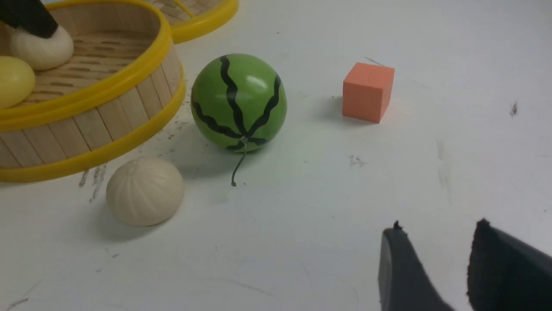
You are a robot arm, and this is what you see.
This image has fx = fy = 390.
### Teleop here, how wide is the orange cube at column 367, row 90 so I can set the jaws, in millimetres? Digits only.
42

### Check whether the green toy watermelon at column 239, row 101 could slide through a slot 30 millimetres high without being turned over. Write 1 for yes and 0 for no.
0

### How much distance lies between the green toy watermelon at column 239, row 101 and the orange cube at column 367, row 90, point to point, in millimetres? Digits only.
109

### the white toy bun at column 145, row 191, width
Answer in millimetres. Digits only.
50

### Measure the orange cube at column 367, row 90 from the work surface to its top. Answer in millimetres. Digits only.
36

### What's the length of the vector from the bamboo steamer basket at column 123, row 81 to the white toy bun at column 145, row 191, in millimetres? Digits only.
102

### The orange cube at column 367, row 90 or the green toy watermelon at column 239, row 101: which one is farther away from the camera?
orange cube

